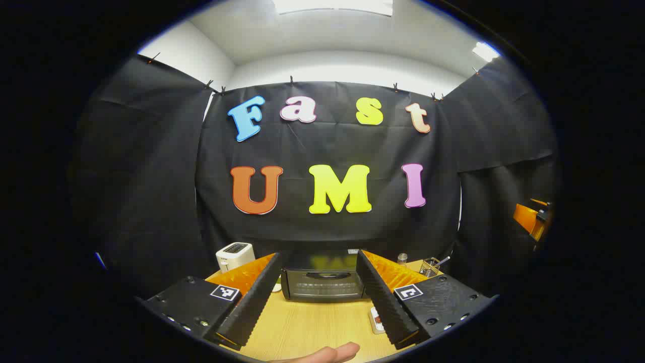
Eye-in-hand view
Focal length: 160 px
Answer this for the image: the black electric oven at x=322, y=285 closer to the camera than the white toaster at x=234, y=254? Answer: Yes.
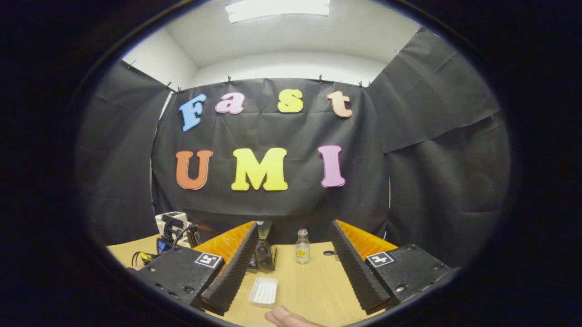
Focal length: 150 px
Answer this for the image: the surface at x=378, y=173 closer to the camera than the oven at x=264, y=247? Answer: No.
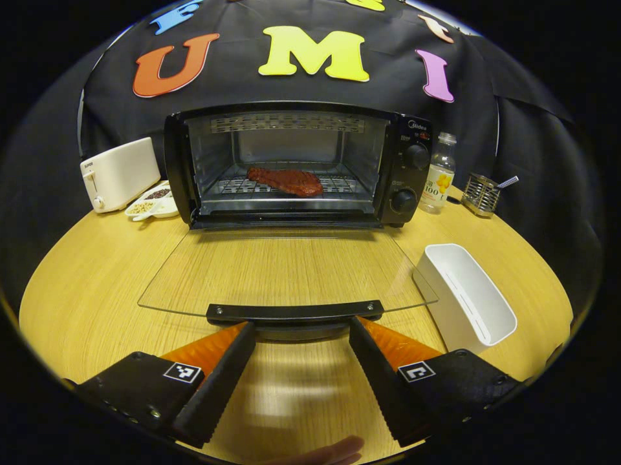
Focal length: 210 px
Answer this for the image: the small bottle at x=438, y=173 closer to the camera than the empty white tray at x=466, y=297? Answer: No.
